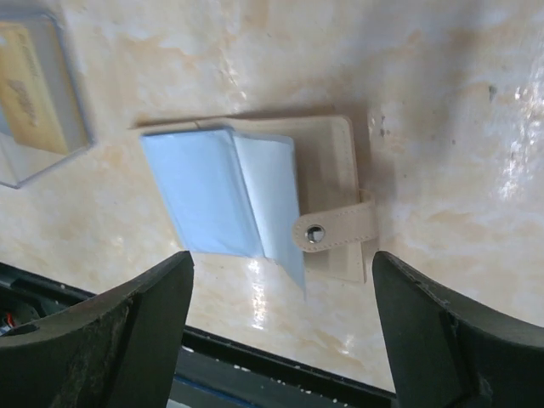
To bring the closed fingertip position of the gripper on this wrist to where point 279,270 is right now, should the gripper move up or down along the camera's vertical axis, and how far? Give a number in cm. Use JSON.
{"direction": "down", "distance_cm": 2.8}

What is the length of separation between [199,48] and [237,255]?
0.14 m

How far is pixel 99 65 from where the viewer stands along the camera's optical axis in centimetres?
24.2

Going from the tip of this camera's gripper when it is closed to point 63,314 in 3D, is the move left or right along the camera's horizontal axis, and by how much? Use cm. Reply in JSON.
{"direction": "left", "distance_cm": 5.1}

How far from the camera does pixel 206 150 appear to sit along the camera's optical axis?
0.758 feet

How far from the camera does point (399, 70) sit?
17.0cm

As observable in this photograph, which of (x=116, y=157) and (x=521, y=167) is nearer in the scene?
(x=521, y=167)

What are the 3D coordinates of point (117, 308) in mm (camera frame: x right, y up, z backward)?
(-36, -24, -87)

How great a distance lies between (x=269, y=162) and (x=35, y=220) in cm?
29.2

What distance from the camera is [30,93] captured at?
0.834 ft

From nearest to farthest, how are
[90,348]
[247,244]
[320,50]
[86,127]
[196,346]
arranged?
1. [90,348]
2. [320,50]
3. [247,244]
4. [86,127]
5. [196,346]

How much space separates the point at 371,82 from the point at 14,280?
506 millimetres

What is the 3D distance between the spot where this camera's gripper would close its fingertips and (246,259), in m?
0.14

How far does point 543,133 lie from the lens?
0.520 ft

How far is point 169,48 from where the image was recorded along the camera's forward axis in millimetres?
215

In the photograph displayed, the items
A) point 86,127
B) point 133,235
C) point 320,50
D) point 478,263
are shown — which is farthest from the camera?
point 133,235

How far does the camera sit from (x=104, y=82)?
0.815 feet

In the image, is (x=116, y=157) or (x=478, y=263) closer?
(x=478, y=263)

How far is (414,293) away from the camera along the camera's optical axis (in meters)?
0.10

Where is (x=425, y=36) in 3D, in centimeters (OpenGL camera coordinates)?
(6.8, 7.4, -15.9)

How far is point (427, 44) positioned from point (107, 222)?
28.7cm

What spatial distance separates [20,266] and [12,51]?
11.88 inches

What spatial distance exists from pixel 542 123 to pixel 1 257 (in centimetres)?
54.9

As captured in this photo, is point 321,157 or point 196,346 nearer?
point 321,157

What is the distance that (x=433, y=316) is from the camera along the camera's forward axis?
8.6 centimetres

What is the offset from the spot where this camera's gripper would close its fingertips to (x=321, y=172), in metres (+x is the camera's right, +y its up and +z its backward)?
(0.023, 0.039, -0.050)

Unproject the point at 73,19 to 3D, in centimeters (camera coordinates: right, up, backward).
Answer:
(-12.2, 11.4, -23.2)
